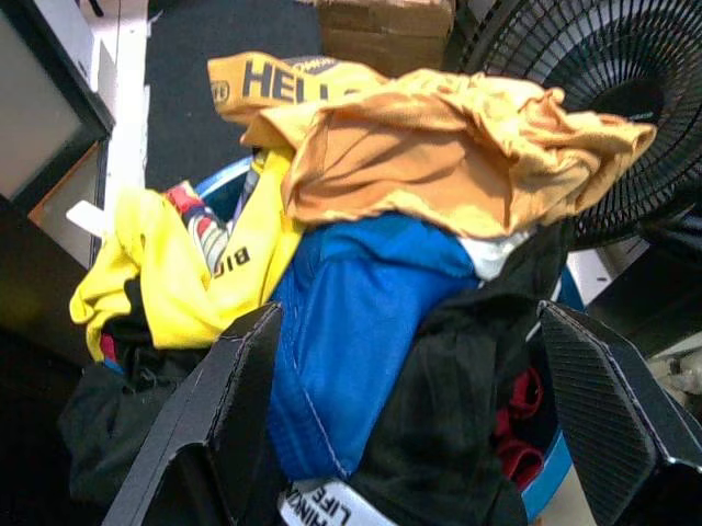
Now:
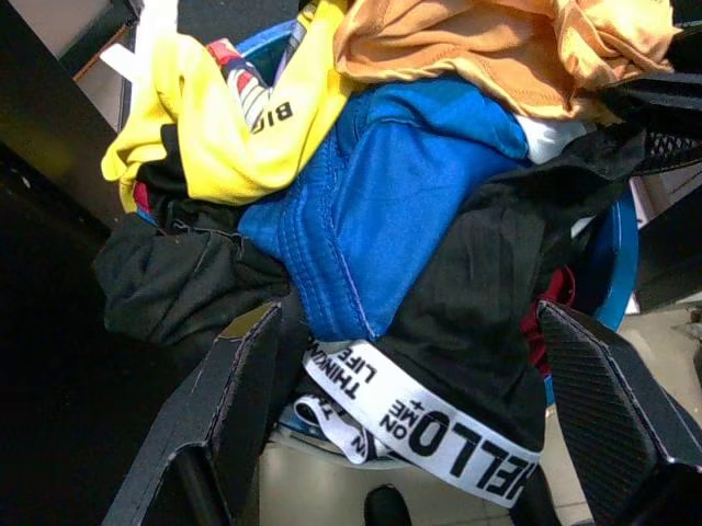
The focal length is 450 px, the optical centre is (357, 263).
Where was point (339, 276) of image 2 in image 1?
[306, 416]
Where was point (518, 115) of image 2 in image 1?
[460, 237]
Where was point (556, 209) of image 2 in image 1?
[505, 329]
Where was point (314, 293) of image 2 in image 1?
[283, 433]
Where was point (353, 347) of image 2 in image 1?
[326, 487]
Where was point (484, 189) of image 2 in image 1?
[435, 315]
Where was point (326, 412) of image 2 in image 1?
out of view
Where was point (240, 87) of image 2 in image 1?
[200, 231]
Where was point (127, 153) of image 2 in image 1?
[94, 302]
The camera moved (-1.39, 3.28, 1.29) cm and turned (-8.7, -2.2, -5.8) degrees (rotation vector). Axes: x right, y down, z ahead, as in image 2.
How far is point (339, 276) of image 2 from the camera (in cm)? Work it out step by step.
Same point in image 1: (306, 416)
Lens distortion: small
With the camera's turn undone = (306, 416) rotated by (8.7, 2.2, 5.8) degrees = (314, 338)
Disparity in y = 338 - 276 = 62 px
Pixels from centre = 338 - 263 = 75 px
Depth = (focal length * move down - pixels from centre * move ahead) / disparity = (450 * 3.28 - 75 * 1.29) / 62 = (1476 - 96.75) / 62 = 1379.25 / 62 = 22.2 cm
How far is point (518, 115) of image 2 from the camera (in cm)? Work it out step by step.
Same point in image 1: (460, 237)
Lens distortion: small
With the camera's turn undone = (460, 237) rotated by (8.7, 2.2, 5.8) degrees = (486, 179)
Disparity in y = 179 - 115 = 64 px
Pixels from centre = 179 - 263 = -84 px
Depth = (focal length * move down - pixels from centre * move ahead) / disparity = (450 * 3.28 - (-84) * 1.29) / 64 = (1476 - (-108.36)) / 64 = 1584.36 / 64 = 24.8 cm
